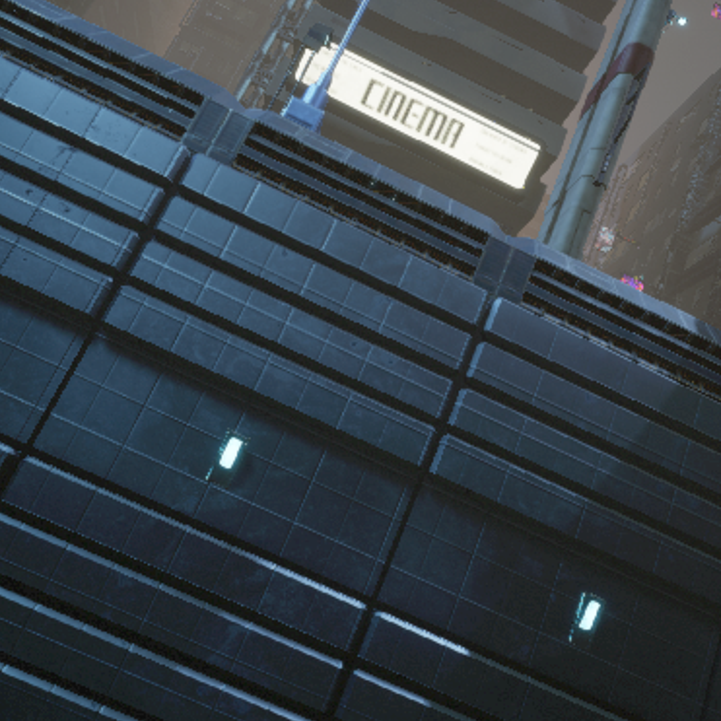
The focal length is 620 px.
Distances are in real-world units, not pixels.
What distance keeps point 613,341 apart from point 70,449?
1013 centimetres

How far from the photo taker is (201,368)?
1014cm

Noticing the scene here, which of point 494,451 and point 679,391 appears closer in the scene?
point 494,451

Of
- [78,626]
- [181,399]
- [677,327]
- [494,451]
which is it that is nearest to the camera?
[78,626]

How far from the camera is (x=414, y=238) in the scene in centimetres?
1222

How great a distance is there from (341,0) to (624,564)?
26308 millimetres

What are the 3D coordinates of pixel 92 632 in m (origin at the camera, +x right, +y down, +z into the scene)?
(-3.97, 4.02, 8.57)

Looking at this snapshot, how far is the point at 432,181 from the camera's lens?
90.1 feet

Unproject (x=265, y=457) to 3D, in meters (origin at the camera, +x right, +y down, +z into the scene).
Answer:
(-1.60, 1.64, 10.10)

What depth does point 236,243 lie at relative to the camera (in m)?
10.9

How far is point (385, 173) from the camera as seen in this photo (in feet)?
42.5

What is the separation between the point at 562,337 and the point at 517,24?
78.4ft

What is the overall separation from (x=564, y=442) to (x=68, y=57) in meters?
11.6

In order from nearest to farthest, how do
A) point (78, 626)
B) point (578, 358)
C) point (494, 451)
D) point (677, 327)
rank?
point (78, 626), point (494, 451), point (578, 358), point (677, 327)

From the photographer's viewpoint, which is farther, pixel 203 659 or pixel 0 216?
pixel 0 216

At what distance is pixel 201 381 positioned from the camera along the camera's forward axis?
1026cm

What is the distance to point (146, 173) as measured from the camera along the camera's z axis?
36.2ft

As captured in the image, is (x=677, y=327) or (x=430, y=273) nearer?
(x=430, y=273)

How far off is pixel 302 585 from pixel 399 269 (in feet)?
18.9

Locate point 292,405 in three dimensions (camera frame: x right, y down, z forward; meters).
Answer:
(-1.16, 0.78, 10.25)

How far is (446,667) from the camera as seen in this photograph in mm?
9483

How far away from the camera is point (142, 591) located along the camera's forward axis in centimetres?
887

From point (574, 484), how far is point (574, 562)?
1340 mm
